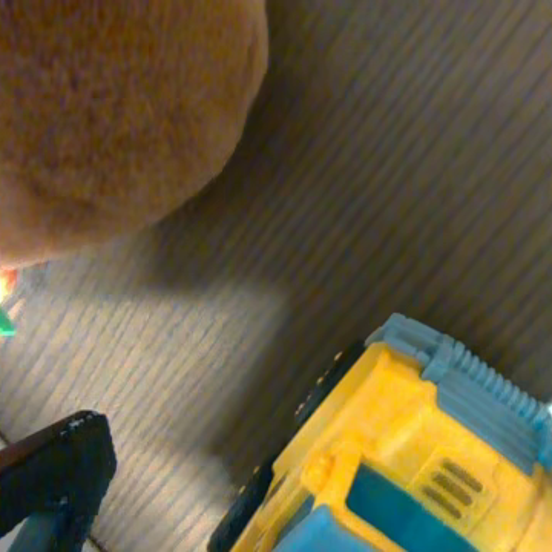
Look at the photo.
Depth aside, aligning with the brown plush toy at (49,109) needs a move of 1.9 in to the left and 2.4 in up.
The approach depth from the fingertips to the brown plush toy at (49,109) is about 0.6 in.
